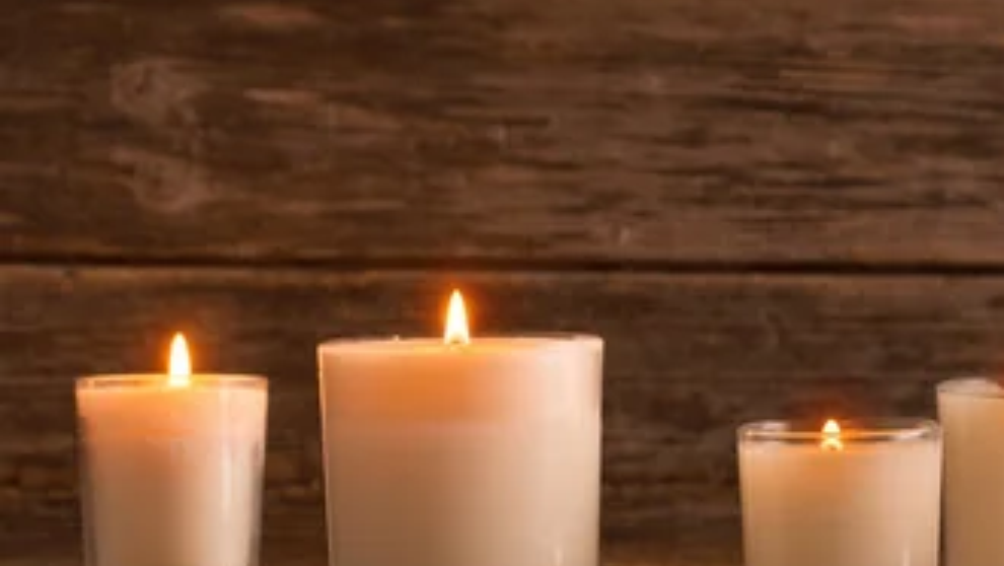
[request] How long does the rim of glass holder @ (460, 345) measure from end to end? Give it in meters. Return JSON.
[reply] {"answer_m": 0.082}
